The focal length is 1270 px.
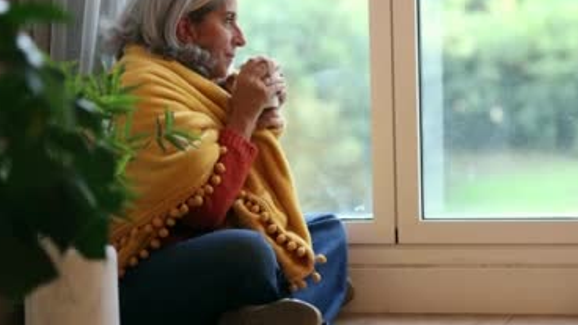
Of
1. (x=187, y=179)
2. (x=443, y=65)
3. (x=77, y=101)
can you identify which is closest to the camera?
(x=77, y=101)

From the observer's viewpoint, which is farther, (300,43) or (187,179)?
(300,43)

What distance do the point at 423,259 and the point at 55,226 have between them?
2223 millimetres

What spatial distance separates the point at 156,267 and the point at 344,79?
2.59 ft

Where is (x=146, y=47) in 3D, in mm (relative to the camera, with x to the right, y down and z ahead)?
(-312, -252, 2819)

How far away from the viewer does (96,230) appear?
0.95 m

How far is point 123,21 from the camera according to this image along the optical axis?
2.85m

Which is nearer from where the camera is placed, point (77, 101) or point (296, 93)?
point (77, 101)

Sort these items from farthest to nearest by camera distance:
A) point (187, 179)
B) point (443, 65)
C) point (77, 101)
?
point (443, 65)
point (187, 179)
point (77, 101)

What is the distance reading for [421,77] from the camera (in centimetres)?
308

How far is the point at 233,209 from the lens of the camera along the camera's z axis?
274 centimetres

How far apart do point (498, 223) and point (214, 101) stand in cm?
75

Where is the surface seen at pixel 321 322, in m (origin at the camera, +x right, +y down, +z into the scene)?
(0.06, 0.31, 2.48)

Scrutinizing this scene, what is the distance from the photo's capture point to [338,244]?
2.95 m

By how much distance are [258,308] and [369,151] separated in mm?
721

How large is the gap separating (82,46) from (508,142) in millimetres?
1030

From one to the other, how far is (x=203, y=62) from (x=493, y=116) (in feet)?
2.39

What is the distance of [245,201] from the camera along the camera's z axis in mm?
2749

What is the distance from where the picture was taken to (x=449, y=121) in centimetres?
307

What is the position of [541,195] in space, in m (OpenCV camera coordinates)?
(0.60, 0.08, 3.02)

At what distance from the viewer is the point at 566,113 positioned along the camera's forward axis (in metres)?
3.00

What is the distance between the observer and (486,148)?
3062 millimetres

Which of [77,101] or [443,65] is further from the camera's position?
[443,65]
